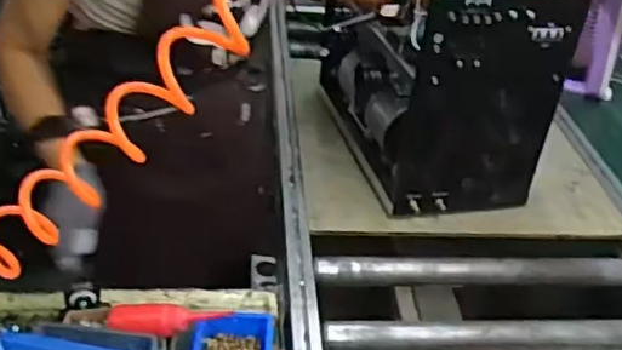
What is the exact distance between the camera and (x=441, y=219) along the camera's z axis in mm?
1262

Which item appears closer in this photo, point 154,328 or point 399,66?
point 154,328

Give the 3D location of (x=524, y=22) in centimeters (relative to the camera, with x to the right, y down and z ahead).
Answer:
(32.9, -23.5, 108.3)

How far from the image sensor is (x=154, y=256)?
1047mm

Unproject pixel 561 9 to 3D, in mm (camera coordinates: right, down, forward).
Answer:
(389, -257, 1087)

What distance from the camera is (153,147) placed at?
1.050m

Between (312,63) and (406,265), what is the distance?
2.190ft

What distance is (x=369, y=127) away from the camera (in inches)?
53.94

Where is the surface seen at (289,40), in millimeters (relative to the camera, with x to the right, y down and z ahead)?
(-59, -365, 1923)

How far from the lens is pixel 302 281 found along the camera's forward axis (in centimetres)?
112.5

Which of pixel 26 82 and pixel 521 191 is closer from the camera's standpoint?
pixel 26 82

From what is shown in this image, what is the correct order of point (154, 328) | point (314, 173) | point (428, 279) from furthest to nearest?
point (314, 173) > point (428, 279) > point (154, 328)

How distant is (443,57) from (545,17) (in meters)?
0.170

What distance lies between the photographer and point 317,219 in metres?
1.240

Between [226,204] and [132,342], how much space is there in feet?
1.126

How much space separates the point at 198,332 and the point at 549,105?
2.279ft

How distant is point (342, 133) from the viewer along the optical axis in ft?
4.737

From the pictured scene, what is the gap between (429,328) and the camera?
1.073 metres

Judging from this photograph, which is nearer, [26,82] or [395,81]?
[26,82]

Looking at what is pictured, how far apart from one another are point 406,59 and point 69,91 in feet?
1.716

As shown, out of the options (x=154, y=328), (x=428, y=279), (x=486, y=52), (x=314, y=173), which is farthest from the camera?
(x=314, y=173)

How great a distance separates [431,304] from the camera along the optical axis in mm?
1438

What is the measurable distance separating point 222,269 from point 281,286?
0.403 ft
